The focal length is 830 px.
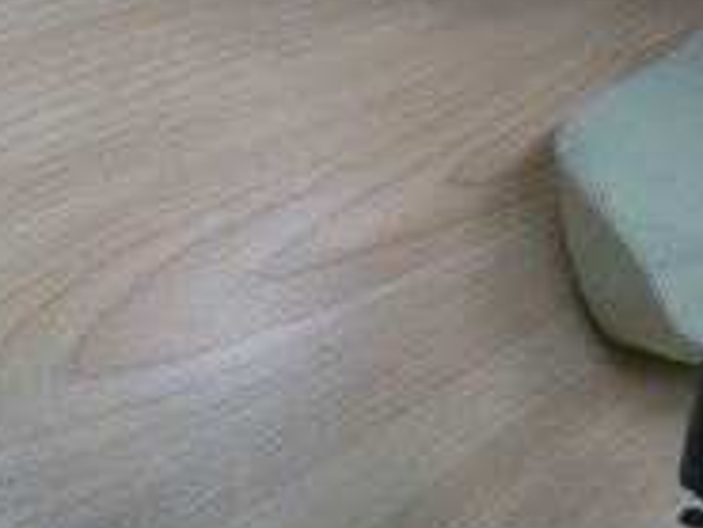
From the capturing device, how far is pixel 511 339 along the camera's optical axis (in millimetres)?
152

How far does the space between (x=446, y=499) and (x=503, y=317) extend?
4.0 cm

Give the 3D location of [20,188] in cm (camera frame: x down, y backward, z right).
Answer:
(-1.4, -14.5, -6.1)

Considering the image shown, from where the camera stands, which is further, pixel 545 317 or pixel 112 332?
pixel 545 317

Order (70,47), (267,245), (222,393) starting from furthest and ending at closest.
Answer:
(70,47), (267,245), (222,393)

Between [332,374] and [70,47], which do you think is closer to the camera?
[332,374]

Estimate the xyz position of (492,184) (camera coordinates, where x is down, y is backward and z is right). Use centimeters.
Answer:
(-1.6, -17.8, 2.8)

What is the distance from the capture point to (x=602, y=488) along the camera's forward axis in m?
0.14

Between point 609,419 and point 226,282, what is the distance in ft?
0.23

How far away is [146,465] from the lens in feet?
0.39

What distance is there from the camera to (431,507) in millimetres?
125

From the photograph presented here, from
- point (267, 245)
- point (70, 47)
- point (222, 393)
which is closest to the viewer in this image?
point (222, 393)

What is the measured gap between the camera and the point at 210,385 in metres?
0.13

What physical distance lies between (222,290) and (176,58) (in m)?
0.07

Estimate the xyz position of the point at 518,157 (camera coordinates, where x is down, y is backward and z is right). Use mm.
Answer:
(-23, -187, 35)

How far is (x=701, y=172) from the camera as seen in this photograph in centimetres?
19.4

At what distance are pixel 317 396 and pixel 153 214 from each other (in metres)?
0.05

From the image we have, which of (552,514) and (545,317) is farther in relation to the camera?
(545,317)

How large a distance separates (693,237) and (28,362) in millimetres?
133

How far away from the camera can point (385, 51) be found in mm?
201

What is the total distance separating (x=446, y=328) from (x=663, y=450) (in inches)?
1.58

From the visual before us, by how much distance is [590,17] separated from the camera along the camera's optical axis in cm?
23.4

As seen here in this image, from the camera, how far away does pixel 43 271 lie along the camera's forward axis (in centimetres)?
13.5
